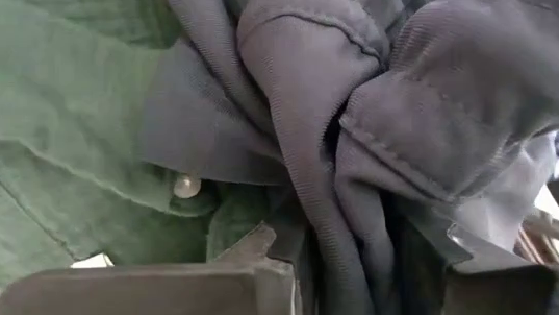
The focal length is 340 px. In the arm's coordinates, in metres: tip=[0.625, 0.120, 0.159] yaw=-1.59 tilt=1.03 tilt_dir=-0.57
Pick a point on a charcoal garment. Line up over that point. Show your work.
Charcoal garment: pixel (352, 92)
Going straight down, the gripper lands at: (348, 198)
Offset right in the image ≈ -0.019 m
Offset up in the image ≈ 0.022 m
Image right, in the arm's axes = (cos(yaw), sin(yaw)) = (cos(-1.59), sin(-1.59)) = (-0.019, -1.000)
Image up, in the arm's axes = (-sin(yaw), cos(yaw)) = (1.000, -0.019)
Move = offset right × image right + offset up × image up = -0.019 × (-0.019, -1.000) + 0.022 × (1.000, -0.019) = (0.022, 0.019) m
Goal = tip + move = (0.625, 0.120) + (0.022, 0.019) = (0.647, 0.139) m
Length of the move = √(0.022² + 0.019²) = 0.029 m
Lined up to begin with (within 0.02 m)? 0.029 ≥ 0.02, so no
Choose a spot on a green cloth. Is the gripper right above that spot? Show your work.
Green cloth: pixel (77, 21)
Going straight down, the gripper lands at: (348, 198)
Offset right in the image ≈ -0.085 m
Offset up in the image ≈ 0.063 m
Image right, in the arm's axes = (cos(yaw), sin(yaw)) = (cos(-1.59), sin(-1.59)) = (-0.019, -1.000)
Image up, in the arm's axes = (-sin(yaw), cos(yaw)) = (1.000, -0.019)
Move = offset right × image right + offset up × image up = -0.085 × (-0.019, -1.000) + 0.063 × (1.000, -0.019) = (0.065, 0.084) m
Goal = tip + move = (0.625, 0.120) + (0.065, 0.084) = (0.690, 0.204) m
Length of the move = √(0.065² + 0.084²) = 0.106 m
Lined up (within 0.02 m)? 0.106 ≥ 0.02, so no
